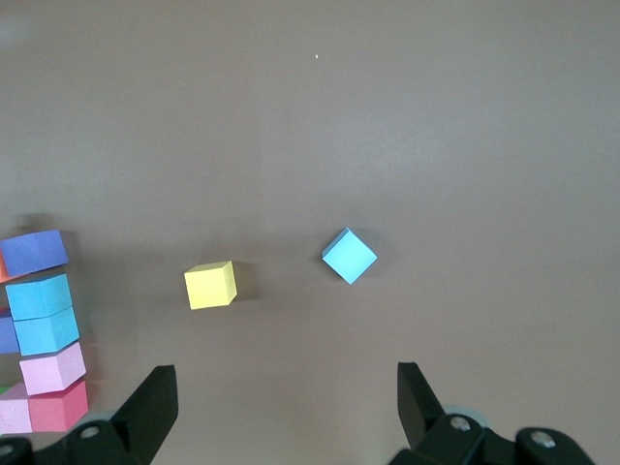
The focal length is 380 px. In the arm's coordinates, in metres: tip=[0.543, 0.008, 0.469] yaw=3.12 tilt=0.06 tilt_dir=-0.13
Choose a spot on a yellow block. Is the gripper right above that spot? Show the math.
Yellow block: at (211, 288)
Where the gripper would land: (319, 238)
Gap right in the picture ≈ -0.169 m
Gap up in the picture ≈ -0.070 m
Picture right, in the arm's axes = (cos(yaw), sin(yaw)) = (cos(3.12), sin(3.12)) = (-1.000, 0.022)
Picture up, in the arm's axes = (-sin(yaw), cos(yaw)) = (-0.022, -1.000)
Move = gap right × picture right + gap up × picture up = -0.169 × (-1.000, 0.022) + (-0.070) × (-0.022, -1.000) = (0.171, 0.066) m
New position = tip + move = (0.543, 0.008) + (0.171, 0.066) = (0.714, 0.074) m
Length of the move = √(0.171² + 0.066²) = 0.183 m
Lined up (within 0.02 m)? 0.183 ≥ 0.02, so no
